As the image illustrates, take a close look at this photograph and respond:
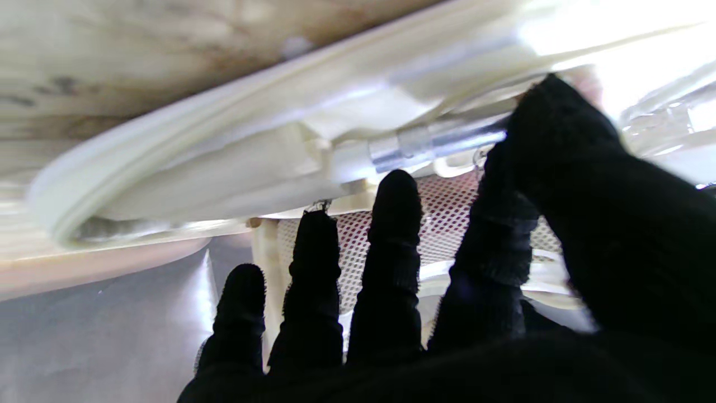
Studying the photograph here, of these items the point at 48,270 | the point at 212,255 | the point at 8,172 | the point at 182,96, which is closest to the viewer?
the point at 182,96

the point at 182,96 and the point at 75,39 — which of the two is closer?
the point at 75,39

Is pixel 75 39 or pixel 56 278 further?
pixel 56 278

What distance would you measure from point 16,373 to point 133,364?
3.51 inches

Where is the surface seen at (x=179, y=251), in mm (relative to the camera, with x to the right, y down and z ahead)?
(-234, 66, 399)

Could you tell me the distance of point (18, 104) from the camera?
0.216ft

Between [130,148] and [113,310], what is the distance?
1.157 feet

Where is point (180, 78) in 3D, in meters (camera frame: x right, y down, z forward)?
(-0.040, -0.028, 0.068)

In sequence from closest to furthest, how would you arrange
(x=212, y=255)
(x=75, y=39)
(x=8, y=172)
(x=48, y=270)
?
1. (x=75, y=39)
2. (x=8, y=172)
3. (x=48, y=270)
4. (x=212, y=255)

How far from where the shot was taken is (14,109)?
0.067 m

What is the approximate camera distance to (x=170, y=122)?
70 mm

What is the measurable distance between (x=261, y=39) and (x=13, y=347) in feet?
1.248

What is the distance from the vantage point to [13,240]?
20.2cm

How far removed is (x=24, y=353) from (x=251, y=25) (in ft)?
1.260

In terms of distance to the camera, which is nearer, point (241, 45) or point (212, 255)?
point (241, 45)

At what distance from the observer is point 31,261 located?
0.286 metres

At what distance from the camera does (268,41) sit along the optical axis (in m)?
0.062

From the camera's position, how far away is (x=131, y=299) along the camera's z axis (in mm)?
340

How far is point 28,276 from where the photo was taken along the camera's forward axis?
11.12 inches

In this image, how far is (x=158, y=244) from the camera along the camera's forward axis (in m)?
0.378

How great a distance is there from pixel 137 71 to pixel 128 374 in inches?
14.90

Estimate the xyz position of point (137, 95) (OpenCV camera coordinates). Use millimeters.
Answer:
(-53, -25, 72)

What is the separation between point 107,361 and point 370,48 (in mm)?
402
